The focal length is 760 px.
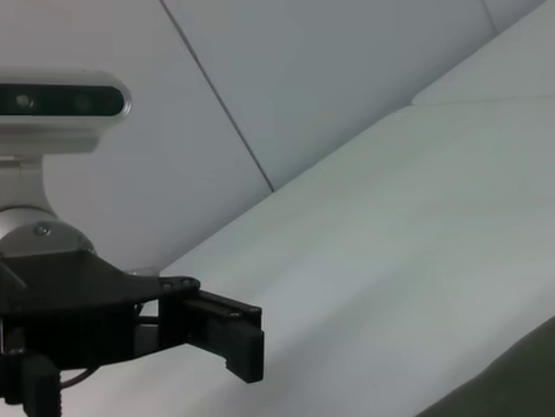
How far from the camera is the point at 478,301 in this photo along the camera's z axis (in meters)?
0.466

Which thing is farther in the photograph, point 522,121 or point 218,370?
point 522,121

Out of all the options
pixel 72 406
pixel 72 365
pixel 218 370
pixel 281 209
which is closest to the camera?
pixel 72 365

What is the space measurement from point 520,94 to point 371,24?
0.272m

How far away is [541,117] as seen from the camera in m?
0.676

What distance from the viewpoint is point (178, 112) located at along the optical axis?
2.958 ft

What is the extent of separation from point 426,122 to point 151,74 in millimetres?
318

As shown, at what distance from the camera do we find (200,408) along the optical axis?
1.765 feet

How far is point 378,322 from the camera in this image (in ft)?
1.668

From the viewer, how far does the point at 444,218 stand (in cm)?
59.8

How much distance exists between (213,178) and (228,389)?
1.373ft

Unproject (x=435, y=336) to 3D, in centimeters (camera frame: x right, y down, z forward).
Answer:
(9.4, 7.6, 45.7)

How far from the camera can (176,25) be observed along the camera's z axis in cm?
89.0

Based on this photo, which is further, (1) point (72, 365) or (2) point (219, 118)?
(2) point (219, 118)

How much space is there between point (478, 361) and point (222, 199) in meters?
0.554

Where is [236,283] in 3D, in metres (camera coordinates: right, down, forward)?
(-0.038, 0.069, 0.721)

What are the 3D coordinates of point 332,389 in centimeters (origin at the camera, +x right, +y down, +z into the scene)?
(3.3, 10.9, 46.8)

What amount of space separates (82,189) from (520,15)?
2.055 ft

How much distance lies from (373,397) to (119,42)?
1.876ft

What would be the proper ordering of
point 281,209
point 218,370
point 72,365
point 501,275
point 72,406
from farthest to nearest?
point 281,209 > point 72,406 > point 218,370 > point 501,275 > point 72,365

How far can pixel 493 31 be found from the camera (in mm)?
1032

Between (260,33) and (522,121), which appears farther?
(260,33)

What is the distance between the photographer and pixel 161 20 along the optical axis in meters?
0.882
